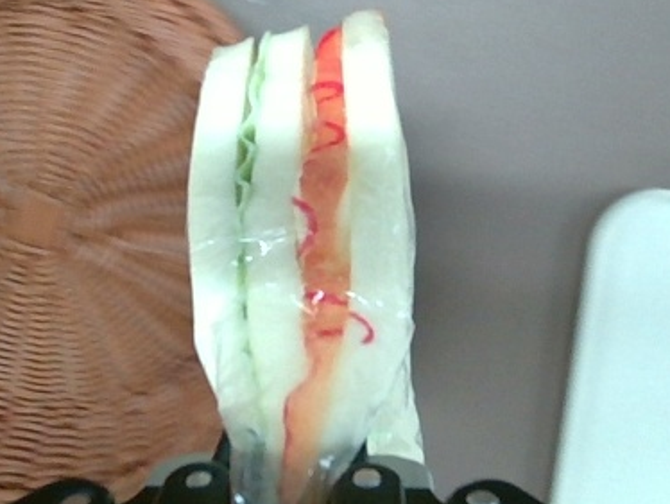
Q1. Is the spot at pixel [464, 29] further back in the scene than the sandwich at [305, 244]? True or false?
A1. true

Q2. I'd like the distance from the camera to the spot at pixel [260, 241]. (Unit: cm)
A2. The spot at pixel [260, 241] sits about 14.9 centimetres away.

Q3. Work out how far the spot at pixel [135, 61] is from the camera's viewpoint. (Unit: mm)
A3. The camera is 346 millimetres from the spot at pixel [135, 61].

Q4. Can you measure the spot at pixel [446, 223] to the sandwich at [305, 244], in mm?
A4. It comes to 237 millimetres.

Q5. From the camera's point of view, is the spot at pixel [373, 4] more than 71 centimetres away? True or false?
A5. false

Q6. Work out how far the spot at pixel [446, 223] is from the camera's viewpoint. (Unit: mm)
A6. I'd estimate 374 millimetres.

